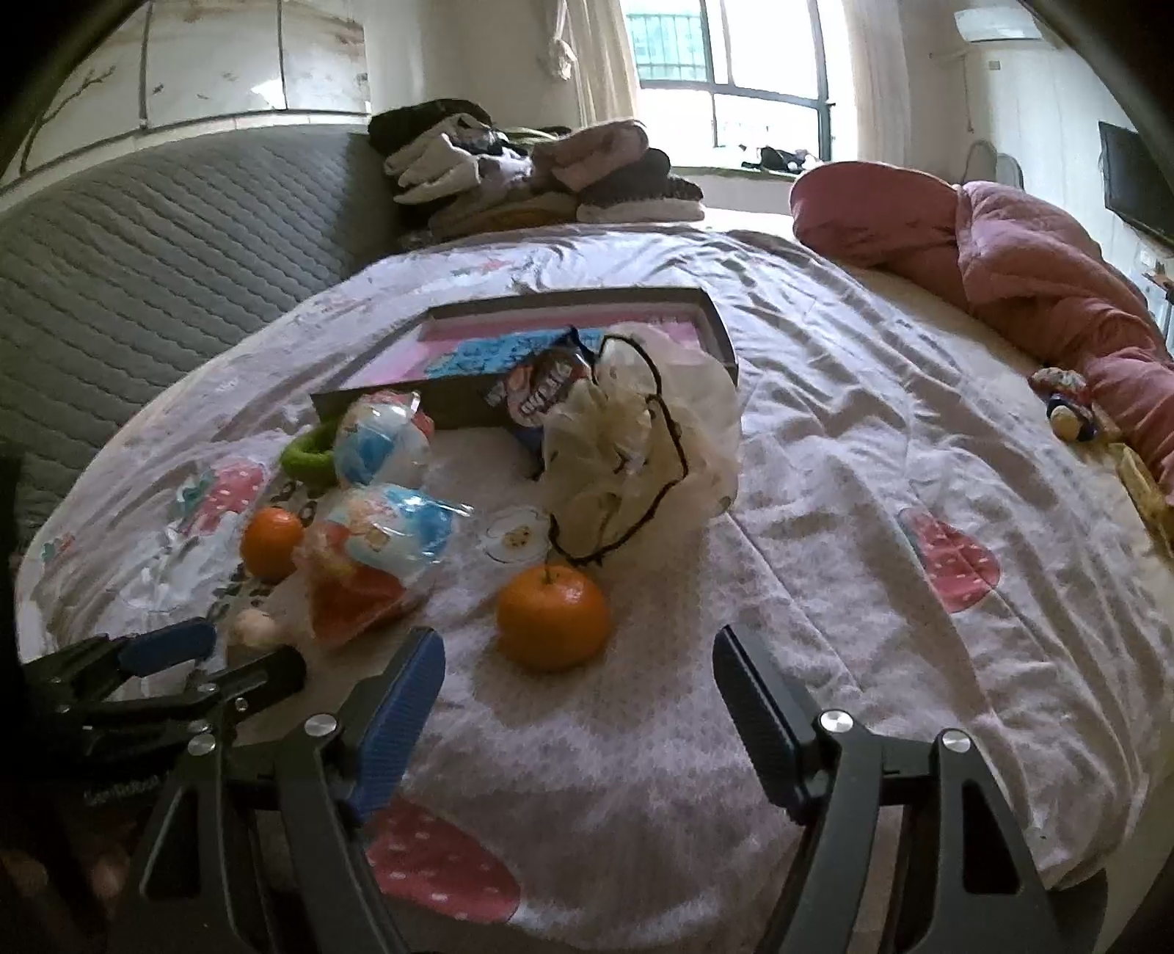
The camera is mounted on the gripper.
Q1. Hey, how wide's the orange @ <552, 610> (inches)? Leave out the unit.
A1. 1.5

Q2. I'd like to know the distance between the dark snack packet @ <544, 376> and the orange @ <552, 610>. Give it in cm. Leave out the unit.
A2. 13.4

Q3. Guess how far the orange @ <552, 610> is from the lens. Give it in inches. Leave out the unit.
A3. 5.7

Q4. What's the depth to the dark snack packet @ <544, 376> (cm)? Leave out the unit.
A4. 22.8

